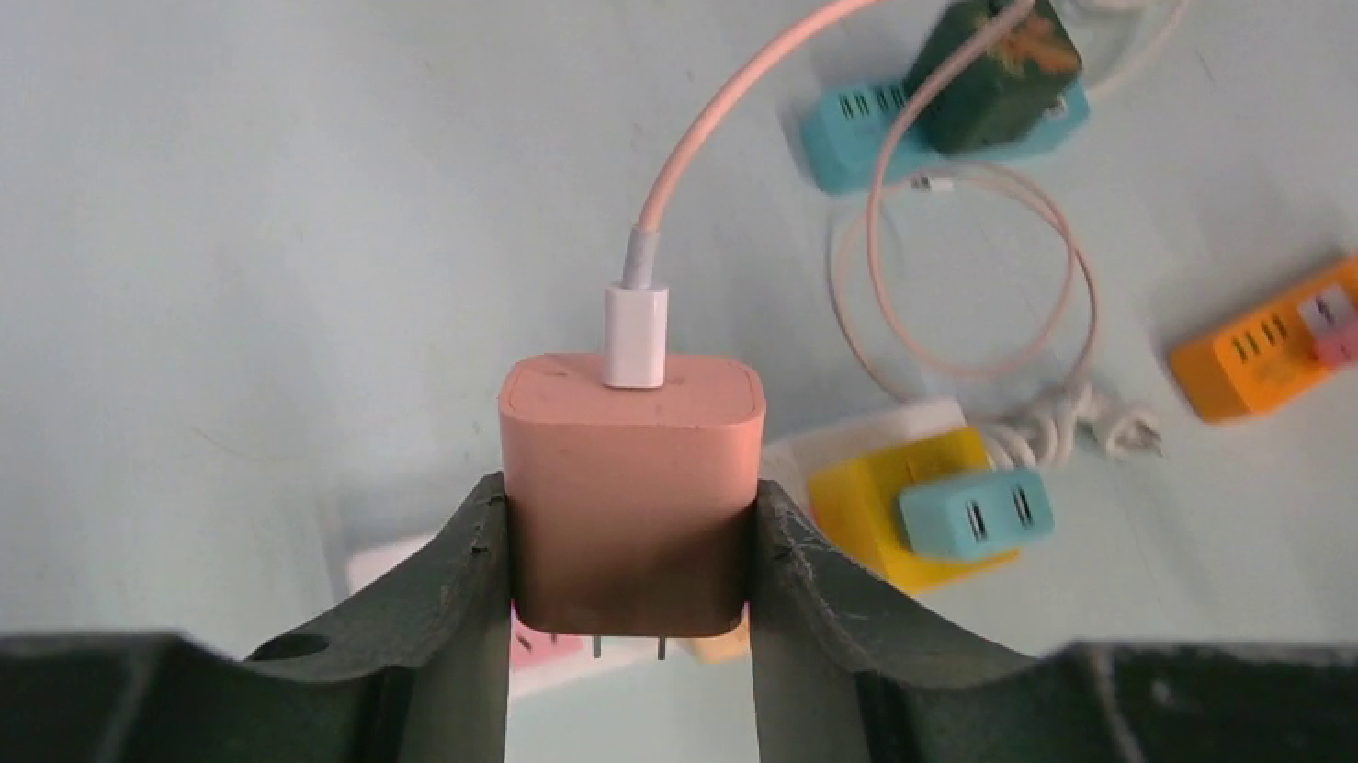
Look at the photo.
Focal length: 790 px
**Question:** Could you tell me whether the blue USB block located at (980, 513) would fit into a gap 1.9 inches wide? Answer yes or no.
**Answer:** Yes

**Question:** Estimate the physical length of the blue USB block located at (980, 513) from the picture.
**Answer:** At full length, the blue USB block located at (980, 513) measures close to 2.0 inches.

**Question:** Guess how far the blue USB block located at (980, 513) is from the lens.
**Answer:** Relative to the camera, the blue USB block located at (980, 513) sits at a depth of 10.8 inches.

